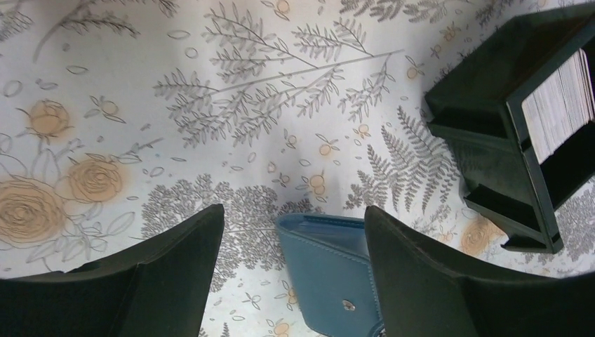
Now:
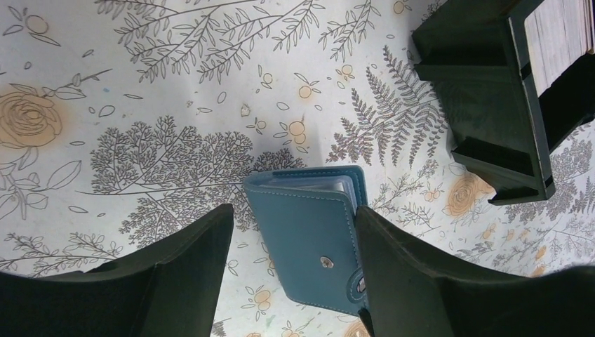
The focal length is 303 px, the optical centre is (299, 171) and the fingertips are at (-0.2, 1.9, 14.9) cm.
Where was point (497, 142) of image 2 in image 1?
[507, 191]
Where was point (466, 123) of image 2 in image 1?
[478, 172]
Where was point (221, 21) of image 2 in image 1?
[253, 95]
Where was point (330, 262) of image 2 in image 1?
[352, 306]
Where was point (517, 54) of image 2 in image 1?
[516, 130]
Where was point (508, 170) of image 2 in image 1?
[516, 223]
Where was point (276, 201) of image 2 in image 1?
[300, 244]
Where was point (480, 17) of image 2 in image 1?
[484, 93]
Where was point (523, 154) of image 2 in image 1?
[529, 207]
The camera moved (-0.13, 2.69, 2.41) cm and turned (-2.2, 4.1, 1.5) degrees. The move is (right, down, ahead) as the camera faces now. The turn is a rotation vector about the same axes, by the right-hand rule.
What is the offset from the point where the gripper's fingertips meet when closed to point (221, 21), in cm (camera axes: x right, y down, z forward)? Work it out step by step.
In image 1: (253, 95)
Lens distortion: small
Corrected for the turn = (253, 95) rotated by (2.2, -4.1, -1.5) degrees = (228, 83)
Disparity in y = 83 - 21 = 62 px
Pixels from centre = 83 - 171 = -88 px
Depth = (focal length · move down - pixels from centre · move ahead) / disparity = (303 · 2.69 - (-88) · 2.41) / 62 = (815.07 - (-212.08)) / 62 = 1027.15 / 62 = 16.6 cm
Right of the camera = (x - centre x) · depth / focal length = (221 - 299) · 16.6 / 303 = -4.3 cm
Down from the camera = (y - centre y) · depth / focal length = (21 - 171) · 16.6 / 303 = -8.2 cm
From the fingertips = (right, down, depth) - fingertips = (-4.3, -8.2, 16.6) - (-0.2, 1.9, 14.9) = (-4.1, -10.1, 1.7) cm
Is that point where the fingertips would close? no
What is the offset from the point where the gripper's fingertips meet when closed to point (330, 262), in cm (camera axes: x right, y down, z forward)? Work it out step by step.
In image 1: (352, 306)
Lens distortion: small
Corrected for the turn = (352, 306) rotated by (2.2, -4.1, -1.5) degrees = (332, 290)
Disparity in y = 290 - 262 = 28 px
Pixels from centre = 290 - 171 = 119 px
Depth = (focal length · move down - pixels from centre · move ahead) / disparity = (303 · 2.69 - 119 · 2.41) / 28 = (815.07 - 286.79) / 28 = 528.28 / 28 = 18.9 cm
Right of the camera = (x - centre x) · depth / focal length = (330 - 299) · 18.9 / 303 = 1.9 cm
Down from the camera = (y - centre y) · depth / focal length = (262 - 171) · 18.9 / 303 = 5.7 cm
From the fingertips = (right, down, depth) - fingertips = (1.9, 5.7, 18.9) - (-0.2, 1.9, 14.9) = (2.1, 3.8, 4.0) cm
Is that point where the fingertips would close? no
